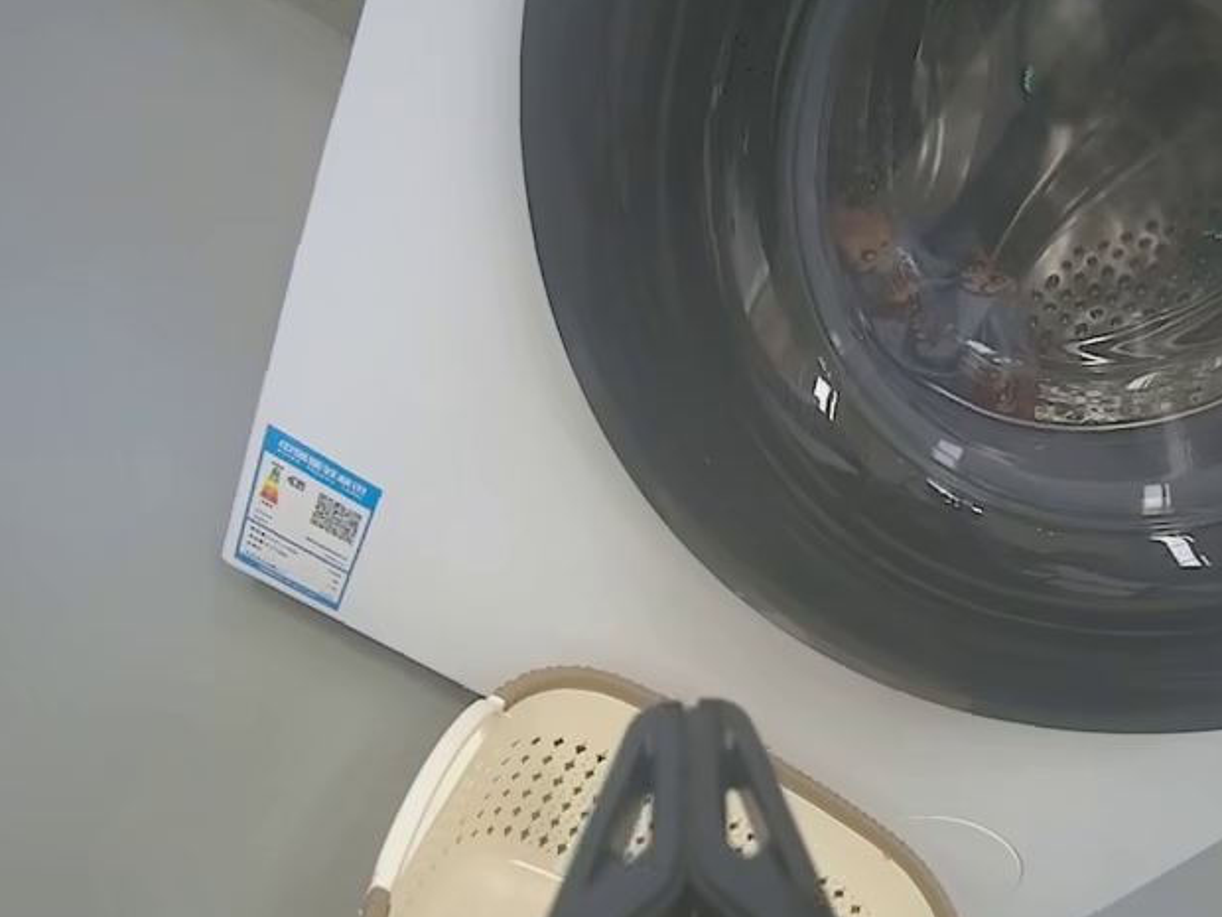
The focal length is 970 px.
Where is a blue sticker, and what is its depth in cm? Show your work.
Pixel: (312, 513)
Edges: (243, 497), (361, 542)
Span in the image = sqrt((361 - 243)**2 + (542 - 497)**2) = 126 px
Actual span ~ 7.1 cm
Depth = focal length * actual span / span in the image = 970 * 7.1 / 126 = 54.7 cm
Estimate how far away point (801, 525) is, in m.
0.425
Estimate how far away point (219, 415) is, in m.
0.646
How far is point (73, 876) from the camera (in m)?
0.439
